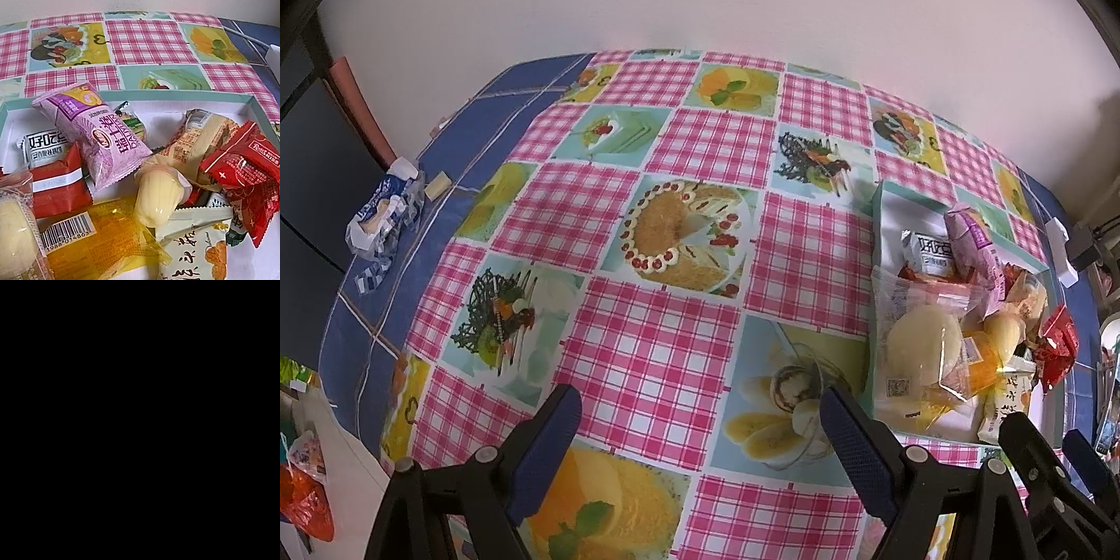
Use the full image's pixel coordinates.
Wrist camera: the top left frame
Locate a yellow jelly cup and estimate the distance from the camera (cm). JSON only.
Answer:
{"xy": [158, 195], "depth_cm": 21.6}

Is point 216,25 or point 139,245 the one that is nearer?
point 139,245

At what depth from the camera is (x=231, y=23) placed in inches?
21.42

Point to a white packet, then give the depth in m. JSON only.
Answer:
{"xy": [193, 271], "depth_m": 0.192}

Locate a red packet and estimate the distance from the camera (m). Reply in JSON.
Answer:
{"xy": [248, 174], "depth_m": 0.203}

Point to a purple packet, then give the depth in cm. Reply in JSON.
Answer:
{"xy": [108, 137], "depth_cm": 22.5}

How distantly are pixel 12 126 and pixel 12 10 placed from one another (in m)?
0.29

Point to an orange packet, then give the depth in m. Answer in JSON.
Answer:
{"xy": [99, 248], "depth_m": 0.184}

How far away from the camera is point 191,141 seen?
237 mm

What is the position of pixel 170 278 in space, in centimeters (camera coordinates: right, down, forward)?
(2.5, 9.7, 19.2)

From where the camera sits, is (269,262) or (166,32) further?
(166,32)

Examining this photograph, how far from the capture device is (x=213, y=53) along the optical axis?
44.8cm

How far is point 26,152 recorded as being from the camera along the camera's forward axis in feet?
0.84

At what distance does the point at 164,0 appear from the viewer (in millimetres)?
509

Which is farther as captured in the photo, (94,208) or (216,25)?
(216,25)

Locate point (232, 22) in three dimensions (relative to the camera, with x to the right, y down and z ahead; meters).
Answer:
(0.199, -0.249, 0.550)

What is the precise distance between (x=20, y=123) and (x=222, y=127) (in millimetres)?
210

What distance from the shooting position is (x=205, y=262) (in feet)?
0.64

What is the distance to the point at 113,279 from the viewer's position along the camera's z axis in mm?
206

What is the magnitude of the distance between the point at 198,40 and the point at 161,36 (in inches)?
2.51

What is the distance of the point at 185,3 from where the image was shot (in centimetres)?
51.9

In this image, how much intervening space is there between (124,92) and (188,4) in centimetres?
32.0
